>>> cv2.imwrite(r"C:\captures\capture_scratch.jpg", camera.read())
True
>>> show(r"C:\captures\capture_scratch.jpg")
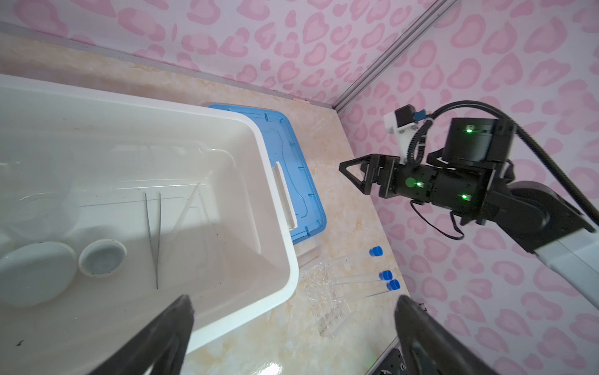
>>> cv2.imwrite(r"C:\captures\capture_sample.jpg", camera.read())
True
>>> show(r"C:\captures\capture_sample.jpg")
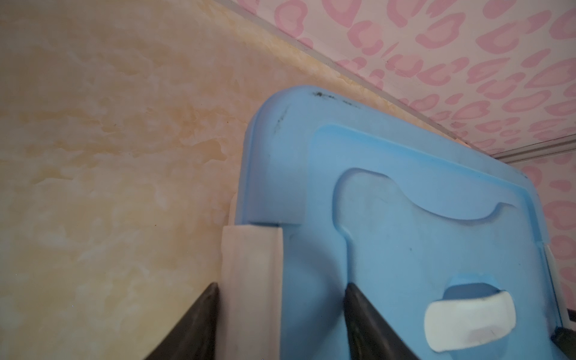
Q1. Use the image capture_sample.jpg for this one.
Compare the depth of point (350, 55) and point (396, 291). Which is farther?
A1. Point (350, 55).

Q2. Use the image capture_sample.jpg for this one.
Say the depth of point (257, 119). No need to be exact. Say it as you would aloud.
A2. Ten centimetres.

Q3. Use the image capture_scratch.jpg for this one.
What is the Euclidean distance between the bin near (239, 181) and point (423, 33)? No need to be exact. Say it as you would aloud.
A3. Seventy centimetres.

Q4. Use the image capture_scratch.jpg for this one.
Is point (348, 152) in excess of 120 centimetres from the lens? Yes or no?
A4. No.

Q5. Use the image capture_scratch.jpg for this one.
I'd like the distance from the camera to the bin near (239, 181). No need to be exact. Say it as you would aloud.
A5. Thirty-four centimetres.

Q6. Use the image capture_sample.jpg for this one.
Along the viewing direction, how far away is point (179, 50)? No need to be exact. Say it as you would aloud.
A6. Twenty-seven centimetres.

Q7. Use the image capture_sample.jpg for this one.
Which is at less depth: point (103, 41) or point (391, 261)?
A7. Point (391, 261).

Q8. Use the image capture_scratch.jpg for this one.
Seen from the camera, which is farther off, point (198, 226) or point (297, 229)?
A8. Point (297, 229).

